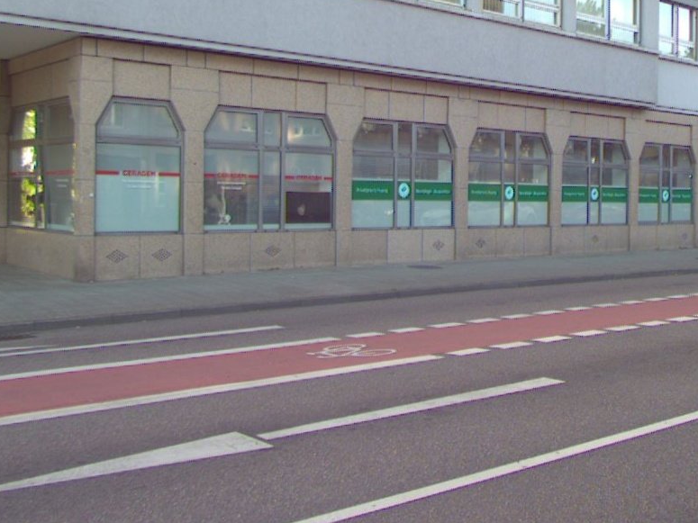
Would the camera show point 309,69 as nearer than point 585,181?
Yes

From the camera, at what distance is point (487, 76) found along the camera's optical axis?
20.3 m

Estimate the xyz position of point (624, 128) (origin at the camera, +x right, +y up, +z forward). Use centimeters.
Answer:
(766, 355, 2413)

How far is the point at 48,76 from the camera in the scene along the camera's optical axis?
1627cm

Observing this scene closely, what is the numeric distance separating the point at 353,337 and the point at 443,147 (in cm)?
1108

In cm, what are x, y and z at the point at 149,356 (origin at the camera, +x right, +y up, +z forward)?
(-197, -91, 917)

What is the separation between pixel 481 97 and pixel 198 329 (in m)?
11.6

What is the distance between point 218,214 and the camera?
17663 millimetres

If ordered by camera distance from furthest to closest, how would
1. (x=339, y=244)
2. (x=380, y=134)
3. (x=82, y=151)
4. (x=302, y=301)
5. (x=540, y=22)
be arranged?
1. (x=540, y=22)
2. (x=380, y=134)
3. (x=339, y=244)
4. (x=82, y=151)
5. (x=302, y=301)

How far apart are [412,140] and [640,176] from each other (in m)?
8.47

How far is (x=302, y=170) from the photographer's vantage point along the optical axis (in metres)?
17.9

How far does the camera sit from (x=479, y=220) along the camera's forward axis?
21.0m

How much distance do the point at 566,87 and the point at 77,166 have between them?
12.4m

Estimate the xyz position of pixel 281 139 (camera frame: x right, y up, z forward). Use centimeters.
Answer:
(-129, 231, 1752)

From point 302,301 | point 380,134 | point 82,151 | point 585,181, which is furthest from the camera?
point 585,181

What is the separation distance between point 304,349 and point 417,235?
1041 cm

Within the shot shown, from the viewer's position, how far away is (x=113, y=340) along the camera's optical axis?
10.4 m

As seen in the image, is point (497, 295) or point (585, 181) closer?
point (497, 295)

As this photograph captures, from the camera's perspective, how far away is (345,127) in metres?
18.4

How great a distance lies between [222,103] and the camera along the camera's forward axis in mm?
16717

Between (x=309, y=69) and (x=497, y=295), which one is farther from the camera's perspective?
(x=309, y=69)

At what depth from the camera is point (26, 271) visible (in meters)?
16.4

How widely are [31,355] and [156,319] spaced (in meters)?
2.86
